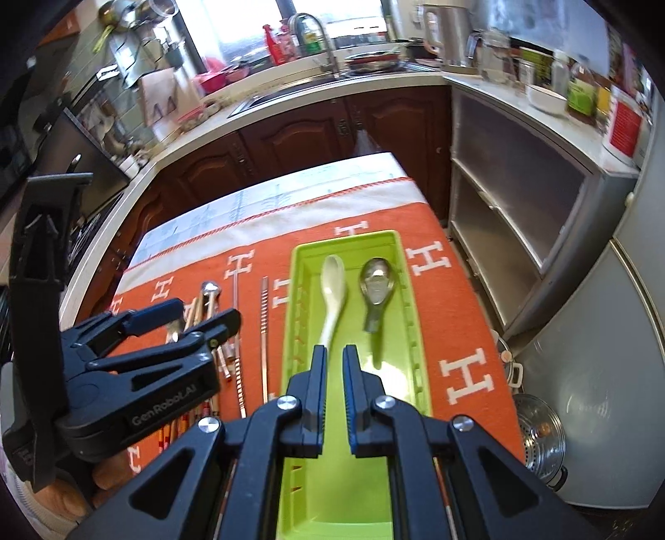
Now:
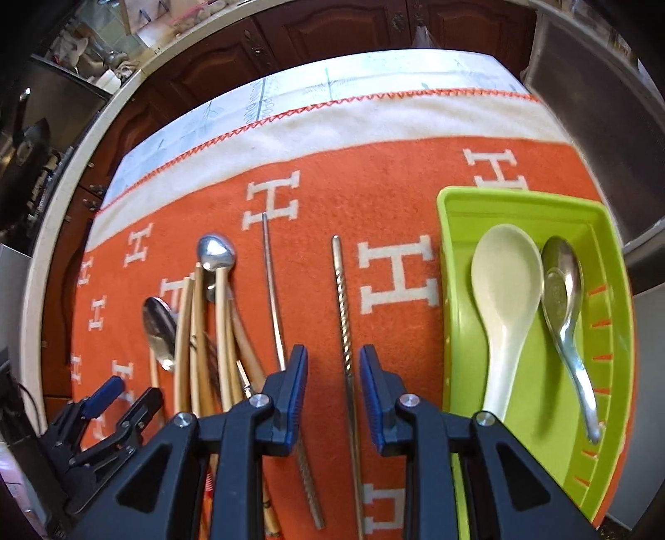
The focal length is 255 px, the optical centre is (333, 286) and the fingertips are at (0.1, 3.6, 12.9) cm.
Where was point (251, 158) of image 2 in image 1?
[231, 243]
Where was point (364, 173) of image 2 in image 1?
[282, 248]
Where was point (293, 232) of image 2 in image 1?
[247, 278]
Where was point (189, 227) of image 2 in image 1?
[196, 278]
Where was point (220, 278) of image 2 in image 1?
[211, 299]
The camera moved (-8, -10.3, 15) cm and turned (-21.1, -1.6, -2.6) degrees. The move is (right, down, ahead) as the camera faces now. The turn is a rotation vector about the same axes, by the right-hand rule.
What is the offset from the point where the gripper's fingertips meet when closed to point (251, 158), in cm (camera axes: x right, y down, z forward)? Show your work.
In image 1: (231, 243)
Lens distortion: too large to triangulate
Estimated depth: about 20.1 cm
Right of the camera: about -7.4 cm
Down from the camera: about -11.5 cm
Offset = (right, down, depth) - fingertips = (-7.4, -11.5, 20.1) - (0.1, 3.6, 12.9) = (-7.5, -15.1, 7.2) cm
Between the fingers? no
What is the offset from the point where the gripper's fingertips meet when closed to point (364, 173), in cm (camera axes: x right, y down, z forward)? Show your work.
In image 1: (282, 248)
Lens distortion: small
With the camera's turn undone = (282, 248) rotated by (21.1, 1.6, 2.6) degrees = (287, 139)
Parallax in x = 287 - 364 = -77 px
Pixels from centre = 287 - 333 = -46 px
Depth = (focal length * move right - pixels from centre * move ahead) / parallax = (255 * (-8) - (-46) * 15) / (-77) = (-2040 - (-690)) / (-77) = -1350 / (-77) = 17.5 cm
Right of the camera: about 2.3 cm
Down from the camera: about -8.4 cm
Offset = (right, down, depth) - fingertips = (2.3, -8.4, 17.5) - (0.1, 3.6, 12.9) = (2.2, -12.0, 4.6) cm
Between the fingers? no
